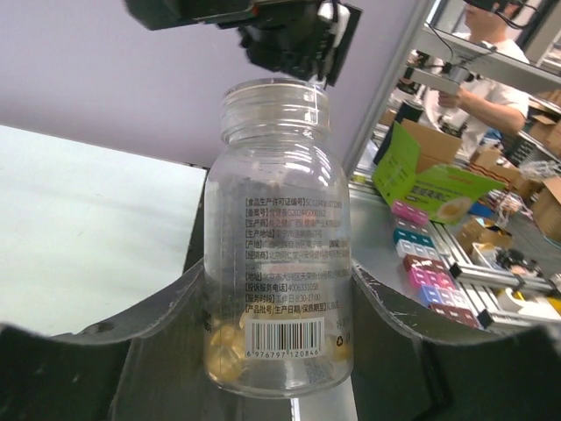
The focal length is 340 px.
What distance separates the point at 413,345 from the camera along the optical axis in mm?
64

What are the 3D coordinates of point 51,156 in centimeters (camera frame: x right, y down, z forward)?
(-44.2, -10.8, 64.5)

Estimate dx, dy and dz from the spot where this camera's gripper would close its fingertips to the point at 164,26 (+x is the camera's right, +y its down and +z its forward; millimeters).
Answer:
(-61, -116, 30)

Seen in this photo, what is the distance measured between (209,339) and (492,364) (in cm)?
8.3

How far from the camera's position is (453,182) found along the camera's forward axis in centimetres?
82.4

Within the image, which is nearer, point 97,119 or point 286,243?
point 286,243

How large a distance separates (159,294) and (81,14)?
2.431 ft

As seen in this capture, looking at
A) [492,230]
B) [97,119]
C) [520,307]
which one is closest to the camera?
[520,307]

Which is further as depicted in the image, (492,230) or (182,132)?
(492,230)

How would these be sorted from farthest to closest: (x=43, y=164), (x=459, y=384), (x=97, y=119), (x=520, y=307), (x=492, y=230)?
(x=492, y=230)
(x=97, y=119)
(x=520, y=307)
(x=43, y=164)
(x=459, y=384)

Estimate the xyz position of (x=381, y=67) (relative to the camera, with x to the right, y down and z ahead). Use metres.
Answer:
(0.213, -0.315, 0.739)

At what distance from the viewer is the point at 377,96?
2.512ft

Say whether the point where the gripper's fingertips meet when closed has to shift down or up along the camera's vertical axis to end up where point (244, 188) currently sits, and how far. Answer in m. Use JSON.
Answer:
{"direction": "up", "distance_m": 0.025}

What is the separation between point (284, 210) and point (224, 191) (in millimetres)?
21

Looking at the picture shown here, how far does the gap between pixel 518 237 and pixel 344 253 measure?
3621 millimetres

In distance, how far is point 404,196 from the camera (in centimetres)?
83.9

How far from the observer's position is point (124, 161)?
2.304 ft

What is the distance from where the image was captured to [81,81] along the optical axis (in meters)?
0.697

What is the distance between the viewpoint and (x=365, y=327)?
0.329 feet

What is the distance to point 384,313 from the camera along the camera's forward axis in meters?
0.085

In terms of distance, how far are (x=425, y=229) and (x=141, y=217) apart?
2.093ft

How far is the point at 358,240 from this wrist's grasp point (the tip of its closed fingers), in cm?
60.4

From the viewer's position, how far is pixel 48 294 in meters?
0.434

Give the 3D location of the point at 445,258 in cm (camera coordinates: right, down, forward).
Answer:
(36.7, 10.2, 77.1)

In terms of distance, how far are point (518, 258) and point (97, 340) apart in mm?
2723

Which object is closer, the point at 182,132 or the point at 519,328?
the point at 519,328

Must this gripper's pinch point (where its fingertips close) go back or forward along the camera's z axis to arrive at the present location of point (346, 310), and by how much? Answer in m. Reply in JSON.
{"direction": "back", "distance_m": 0.039}
